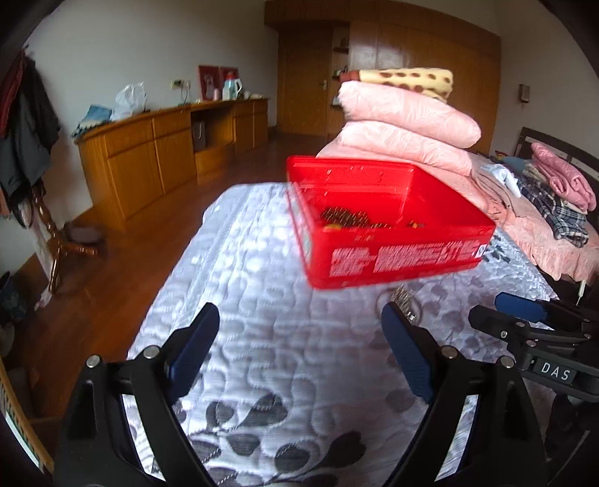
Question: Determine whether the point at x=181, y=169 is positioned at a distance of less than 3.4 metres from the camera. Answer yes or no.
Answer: Yes

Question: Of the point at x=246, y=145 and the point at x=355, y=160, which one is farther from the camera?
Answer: The point at x=246, y=145

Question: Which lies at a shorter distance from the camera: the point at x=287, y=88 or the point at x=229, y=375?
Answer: The point at x=229, y=375

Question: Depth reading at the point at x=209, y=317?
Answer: 0.09 metres

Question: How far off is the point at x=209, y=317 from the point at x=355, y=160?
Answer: 0.36 metres

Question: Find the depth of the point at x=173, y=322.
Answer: 0.18 metres

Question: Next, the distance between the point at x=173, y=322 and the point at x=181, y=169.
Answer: 1.69 metres

